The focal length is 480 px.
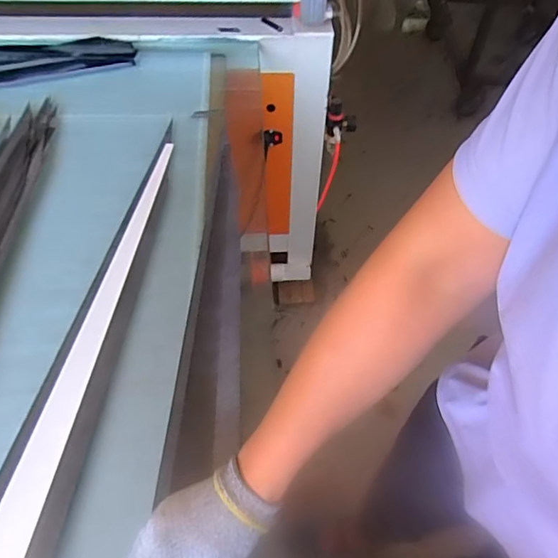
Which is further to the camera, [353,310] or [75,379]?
[75,379]

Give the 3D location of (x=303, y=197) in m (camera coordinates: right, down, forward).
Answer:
(0.076, -0.229, 1.446)

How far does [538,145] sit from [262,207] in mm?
1175

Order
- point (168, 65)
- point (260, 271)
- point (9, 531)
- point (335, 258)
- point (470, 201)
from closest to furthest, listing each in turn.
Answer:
point (470, 201)
point (9, 531)
point (168, 65)
point (260, 271)
point (335, 258)

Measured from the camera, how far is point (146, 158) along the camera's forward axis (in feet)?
2.699

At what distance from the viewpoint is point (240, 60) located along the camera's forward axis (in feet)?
3.592

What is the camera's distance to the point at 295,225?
150.5cm

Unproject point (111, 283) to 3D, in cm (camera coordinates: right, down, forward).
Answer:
(-21.3, 1.0, 62.8)

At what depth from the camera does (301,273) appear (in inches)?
63.41

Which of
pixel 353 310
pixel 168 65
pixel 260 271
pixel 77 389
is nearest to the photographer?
pixel 353 310

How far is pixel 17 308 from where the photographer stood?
608 millimetres

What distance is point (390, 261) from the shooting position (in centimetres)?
34.9

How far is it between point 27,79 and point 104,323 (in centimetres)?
62.6

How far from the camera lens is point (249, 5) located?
1078 mm

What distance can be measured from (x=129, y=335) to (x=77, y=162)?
35.8 cm

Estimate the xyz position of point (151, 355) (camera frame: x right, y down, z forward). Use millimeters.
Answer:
(-154, 96, 582)

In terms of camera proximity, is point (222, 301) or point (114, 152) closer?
point (222, 301)

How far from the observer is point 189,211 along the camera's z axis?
74.9 centimetres

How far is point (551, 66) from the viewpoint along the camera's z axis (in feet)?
0.830

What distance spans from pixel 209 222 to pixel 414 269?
43.6 cm

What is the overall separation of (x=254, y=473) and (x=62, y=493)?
0.786 ft

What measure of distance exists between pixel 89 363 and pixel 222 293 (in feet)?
0.590

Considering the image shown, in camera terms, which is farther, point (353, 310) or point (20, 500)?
point (20, 500)
